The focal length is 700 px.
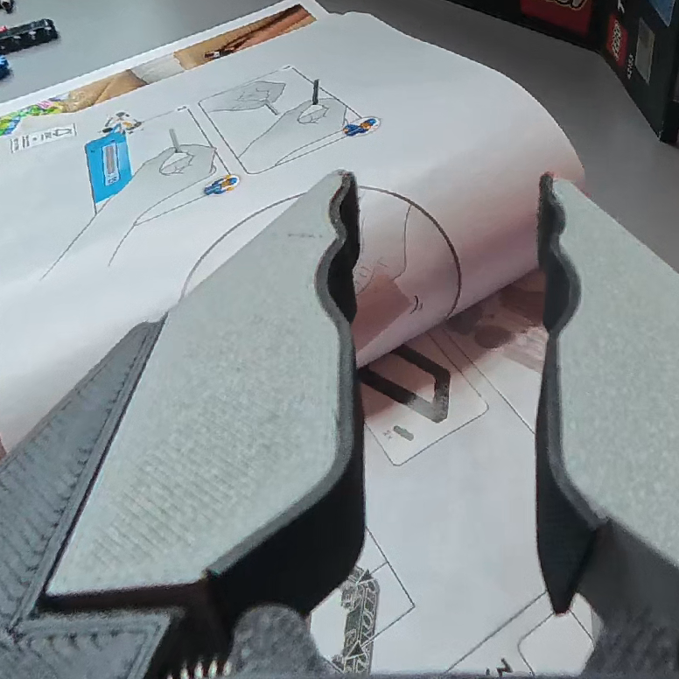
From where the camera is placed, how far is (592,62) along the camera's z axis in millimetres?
318

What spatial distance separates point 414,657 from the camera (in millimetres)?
193

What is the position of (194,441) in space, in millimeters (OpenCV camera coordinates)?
(-15, 10, 82)

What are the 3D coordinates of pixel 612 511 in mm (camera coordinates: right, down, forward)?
(27, 17, 69)

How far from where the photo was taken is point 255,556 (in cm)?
7.1

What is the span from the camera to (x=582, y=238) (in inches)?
4.20

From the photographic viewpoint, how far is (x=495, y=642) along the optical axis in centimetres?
19.1

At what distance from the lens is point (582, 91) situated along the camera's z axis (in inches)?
12.14

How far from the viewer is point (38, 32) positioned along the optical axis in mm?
390

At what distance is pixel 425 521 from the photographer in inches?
8.29

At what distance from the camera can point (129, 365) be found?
0.093 m
